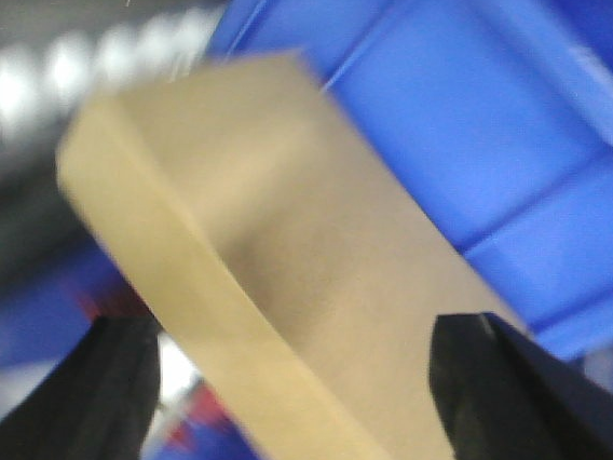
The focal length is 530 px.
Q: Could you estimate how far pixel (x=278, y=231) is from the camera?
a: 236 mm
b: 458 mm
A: a
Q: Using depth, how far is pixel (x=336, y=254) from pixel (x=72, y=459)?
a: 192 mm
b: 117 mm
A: a
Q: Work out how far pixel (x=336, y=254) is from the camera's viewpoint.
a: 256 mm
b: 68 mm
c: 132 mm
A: a
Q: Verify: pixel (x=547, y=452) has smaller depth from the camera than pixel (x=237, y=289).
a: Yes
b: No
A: a
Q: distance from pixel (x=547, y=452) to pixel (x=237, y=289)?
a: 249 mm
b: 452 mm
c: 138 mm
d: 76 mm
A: c
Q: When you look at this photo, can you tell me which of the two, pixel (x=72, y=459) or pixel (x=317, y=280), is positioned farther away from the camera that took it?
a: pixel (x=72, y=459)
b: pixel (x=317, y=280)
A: b
